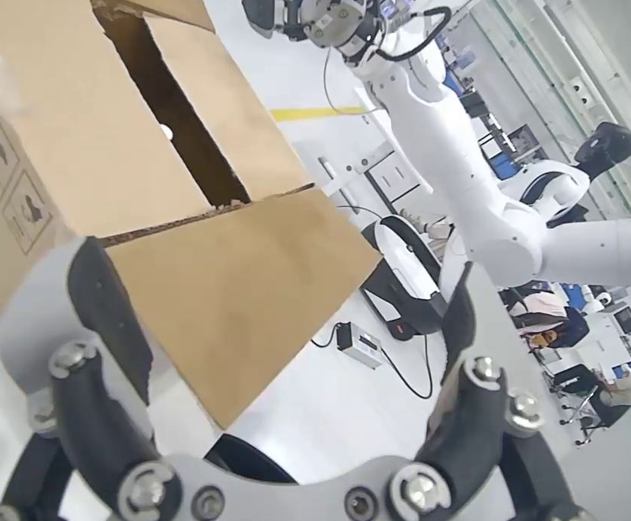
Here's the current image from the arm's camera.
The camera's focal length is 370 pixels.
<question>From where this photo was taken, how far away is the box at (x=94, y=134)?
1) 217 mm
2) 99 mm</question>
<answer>1</answer>
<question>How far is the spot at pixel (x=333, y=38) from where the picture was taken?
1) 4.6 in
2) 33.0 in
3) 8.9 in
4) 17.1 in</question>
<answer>4</answer>
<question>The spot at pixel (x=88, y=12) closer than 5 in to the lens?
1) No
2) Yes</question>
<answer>1</answer>
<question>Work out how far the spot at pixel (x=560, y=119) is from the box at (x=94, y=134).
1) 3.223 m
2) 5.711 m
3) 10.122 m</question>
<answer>3</answer>
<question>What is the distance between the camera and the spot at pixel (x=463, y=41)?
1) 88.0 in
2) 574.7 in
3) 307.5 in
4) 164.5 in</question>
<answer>3</answer>
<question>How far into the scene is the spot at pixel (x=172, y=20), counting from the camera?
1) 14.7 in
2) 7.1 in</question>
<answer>1</answer>
